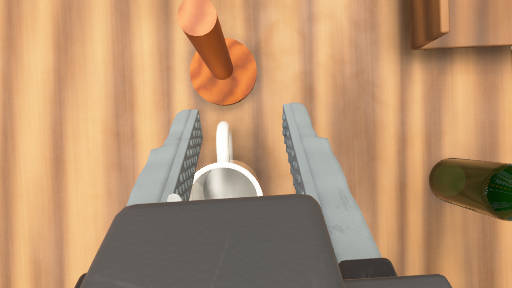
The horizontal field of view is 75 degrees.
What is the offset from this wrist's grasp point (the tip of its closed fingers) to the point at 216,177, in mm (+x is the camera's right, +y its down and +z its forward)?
(-33, 46, 173)

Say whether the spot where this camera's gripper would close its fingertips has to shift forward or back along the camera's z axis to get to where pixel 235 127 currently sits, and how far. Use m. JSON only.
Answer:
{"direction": "forward", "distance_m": 0.178}

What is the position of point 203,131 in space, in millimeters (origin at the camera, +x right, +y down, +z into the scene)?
(-55, -13, 346)

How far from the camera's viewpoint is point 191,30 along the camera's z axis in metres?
0.185

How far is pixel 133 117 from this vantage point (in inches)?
13.62

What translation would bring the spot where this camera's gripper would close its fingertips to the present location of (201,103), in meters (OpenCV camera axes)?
(-0.049, -0.031, 0.178)

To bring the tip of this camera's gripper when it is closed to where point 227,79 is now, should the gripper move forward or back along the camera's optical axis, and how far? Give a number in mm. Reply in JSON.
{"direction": "forward", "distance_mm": 158}

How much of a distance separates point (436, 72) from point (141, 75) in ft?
1.004

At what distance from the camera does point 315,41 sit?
1.132 feet

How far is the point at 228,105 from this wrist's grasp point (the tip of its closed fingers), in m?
0.181

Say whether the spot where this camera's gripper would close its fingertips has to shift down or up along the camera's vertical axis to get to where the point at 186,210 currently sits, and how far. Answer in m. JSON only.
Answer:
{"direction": "down", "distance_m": 0.021}

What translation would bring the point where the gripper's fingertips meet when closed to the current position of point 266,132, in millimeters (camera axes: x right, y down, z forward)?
(18, -1, 178)

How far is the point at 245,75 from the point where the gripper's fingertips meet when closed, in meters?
0.173

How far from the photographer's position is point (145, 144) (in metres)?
0.346

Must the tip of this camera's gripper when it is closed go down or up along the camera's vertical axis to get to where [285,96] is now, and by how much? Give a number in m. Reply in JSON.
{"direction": "up", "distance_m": 0.038}

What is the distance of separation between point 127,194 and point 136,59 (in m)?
0.141

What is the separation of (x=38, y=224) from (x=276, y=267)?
0.391m

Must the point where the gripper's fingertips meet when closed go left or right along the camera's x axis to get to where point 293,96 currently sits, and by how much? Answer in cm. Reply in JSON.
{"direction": "right", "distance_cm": 4.6}

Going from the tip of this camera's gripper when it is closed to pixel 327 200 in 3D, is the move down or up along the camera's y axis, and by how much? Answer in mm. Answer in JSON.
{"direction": "down", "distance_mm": 28}

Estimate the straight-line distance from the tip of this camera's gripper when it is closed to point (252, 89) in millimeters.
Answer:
183
